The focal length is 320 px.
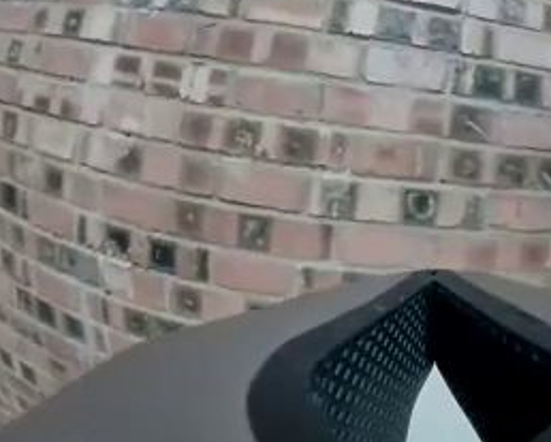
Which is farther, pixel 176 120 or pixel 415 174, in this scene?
pixel 176 120

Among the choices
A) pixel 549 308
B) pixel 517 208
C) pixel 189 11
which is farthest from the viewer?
pixel 189 11

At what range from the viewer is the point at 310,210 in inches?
17.53

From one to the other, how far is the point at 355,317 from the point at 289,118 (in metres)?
0.372

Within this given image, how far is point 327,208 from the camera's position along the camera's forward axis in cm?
43.8

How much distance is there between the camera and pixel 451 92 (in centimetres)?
35.7

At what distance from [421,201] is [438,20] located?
0.256m

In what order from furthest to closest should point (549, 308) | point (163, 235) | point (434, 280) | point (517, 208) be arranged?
point (163, 235) > point (517, 208) > point (434, 280) > point (549, 308)

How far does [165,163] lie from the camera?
48.7 centimetres

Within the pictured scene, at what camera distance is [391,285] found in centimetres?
10.5

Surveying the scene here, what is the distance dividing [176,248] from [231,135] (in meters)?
0.181

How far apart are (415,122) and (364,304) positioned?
355 mm

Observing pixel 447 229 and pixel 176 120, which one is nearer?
pixel 447 229

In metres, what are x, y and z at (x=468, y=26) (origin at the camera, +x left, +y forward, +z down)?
(-0.244, 0.325, -0.257)

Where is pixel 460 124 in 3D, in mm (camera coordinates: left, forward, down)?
(-234, 364, -117)

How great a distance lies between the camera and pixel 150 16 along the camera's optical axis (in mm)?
451

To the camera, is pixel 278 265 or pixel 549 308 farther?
pixel 278 265

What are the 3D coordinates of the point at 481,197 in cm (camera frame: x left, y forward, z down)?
(-26.7, 38.0, -1.7)

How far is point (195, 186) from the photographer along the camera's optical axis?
0.482m

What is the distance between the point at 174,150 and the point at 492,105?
17.57 inches

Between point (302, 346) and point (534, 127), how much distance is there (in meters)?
0.449

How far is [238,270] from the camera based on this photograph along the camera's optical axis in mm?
494

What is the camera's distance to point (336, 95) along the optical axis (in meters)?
0.400
